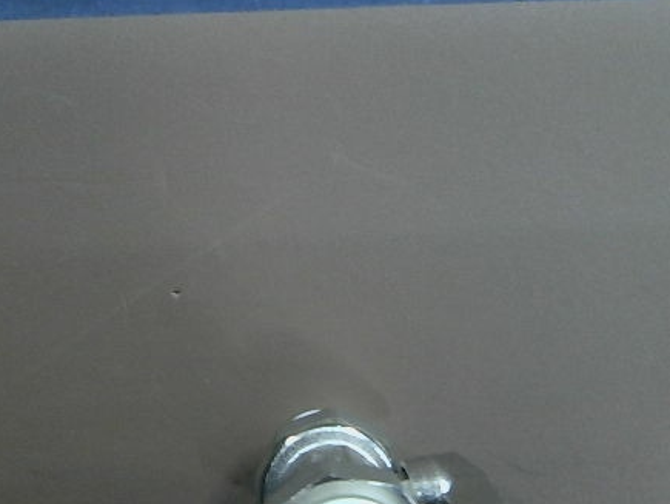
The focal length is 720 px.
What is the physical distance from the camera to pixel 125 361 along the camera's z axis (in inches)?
9.19

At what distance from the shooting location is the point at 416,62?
9.40 inches

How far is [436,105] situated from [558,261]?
66 mm

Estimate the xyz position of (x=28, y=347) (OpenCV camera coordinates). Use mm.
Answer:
(-100, 31, 231)

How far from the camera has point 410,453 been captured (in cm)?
24.2

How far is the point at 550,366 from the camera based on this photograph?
0.245 m

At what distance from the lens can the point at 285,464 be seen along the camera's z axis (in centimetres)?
20.8

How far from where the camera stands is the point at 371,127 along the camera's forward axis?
0.781 feet

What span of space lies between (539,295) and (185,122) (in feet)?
0.429

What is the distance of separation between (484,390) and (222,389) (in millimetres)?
86

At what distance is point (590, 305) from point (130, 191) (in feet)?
0.516

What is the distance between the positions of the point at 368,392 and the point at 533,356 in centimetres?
5.6

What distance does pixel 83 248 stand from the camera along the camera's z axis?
0.231 metres

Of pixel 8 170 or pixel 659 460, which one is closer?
pixel 8 170

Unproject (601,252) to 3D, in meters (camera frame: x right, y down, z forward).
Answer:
(0.089, 0.000, 0.246)

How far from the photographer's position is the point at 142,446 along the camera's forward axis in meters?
0.235

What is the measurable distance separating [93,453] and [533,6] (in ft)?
0.682

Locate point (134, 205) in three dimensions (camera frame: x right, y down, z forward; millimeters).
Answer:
(-66, -15, 232)

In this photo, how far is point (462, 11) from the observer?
239 mm
